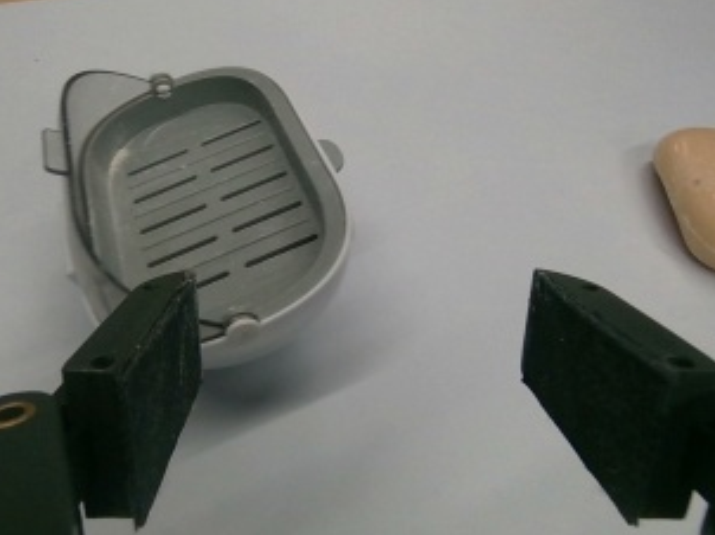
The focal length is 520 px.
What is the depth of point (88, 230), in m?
0.178
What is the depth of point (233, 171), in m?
0.197
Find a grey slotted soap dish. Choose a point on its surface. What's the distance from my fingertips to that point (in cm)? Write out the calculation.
Where the fingertips would meet: at (351, 309), depth ≈ 11.4 cm
Grey slotted soap dish: at (204, 197), depth ≈ 19.2 cm
Forward = object depth − fingertip depth = 19.2 − 11.4 = 7.8 cm
Right of the fingertips ≈ -4.8 cm
Down from the fingertips ≈ -3.6 cm
Distance = √(forward² + right² + down²) = √(7.8² + (-4.8)² + (-3.6)²) = 9.8 cm
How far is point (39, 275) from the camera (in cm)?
20.7
